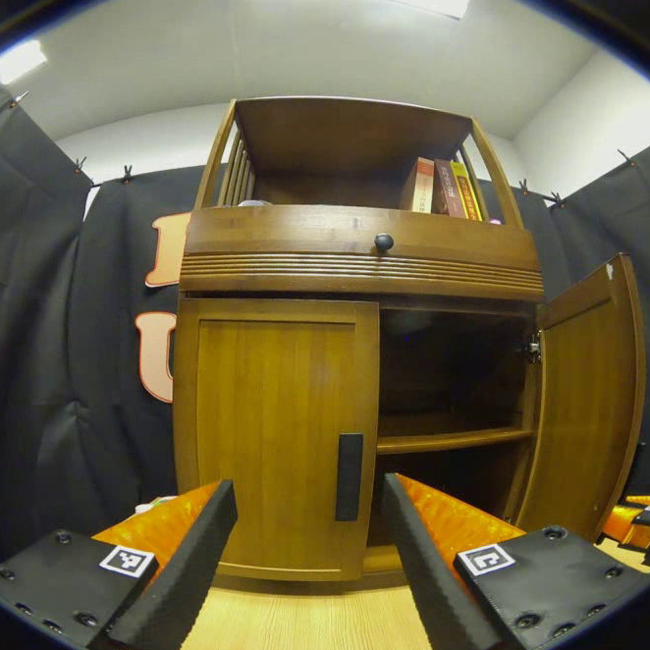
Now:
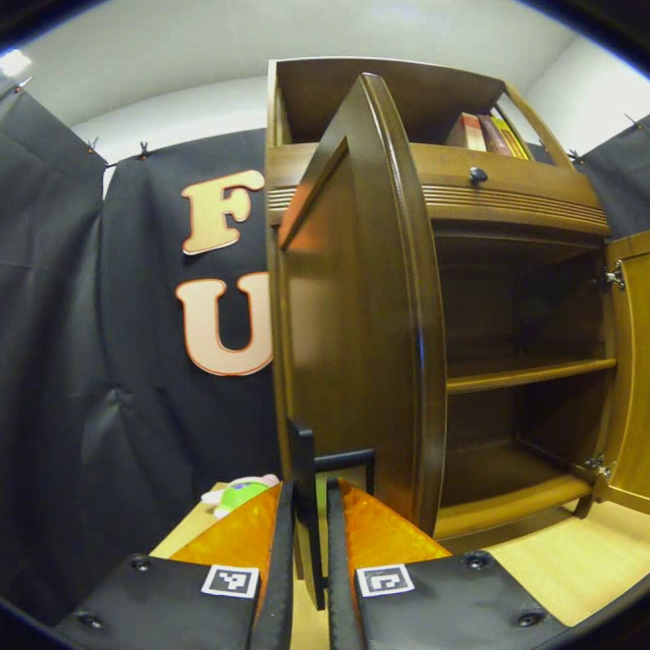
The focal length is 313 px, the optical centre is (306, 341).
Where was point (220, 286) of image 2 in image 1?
[173, 320]
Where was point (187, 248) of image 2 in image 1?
[148, 280]
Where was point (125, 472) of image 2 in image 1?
[75, 477]
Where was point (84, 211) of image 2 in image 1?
[64, 231]
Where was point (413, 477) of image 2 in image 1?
moved
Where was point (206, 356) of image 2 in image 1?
[155, 383]
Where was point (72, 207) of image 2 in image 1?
[53, 227]
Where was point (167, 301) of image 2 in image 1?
[128, 327]
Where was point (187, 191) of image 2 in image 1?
[157, 223]
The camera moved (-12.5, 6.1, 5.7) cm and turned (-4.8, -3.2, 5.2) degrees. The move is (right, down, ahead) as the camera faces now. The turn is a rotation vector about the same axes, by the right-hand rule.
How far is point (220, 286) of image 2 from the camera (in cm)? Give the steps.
Same point in image 1: (173, 320)
Lens distortion: too large to triangulate
Depth by eye ≈ 87.3 cm
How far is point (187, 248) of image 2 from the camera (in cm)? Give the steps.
Same point in image 1: (148, 280)
Lens distortion: too large to triangulate
Depth by eye ≈ 89.2 cm
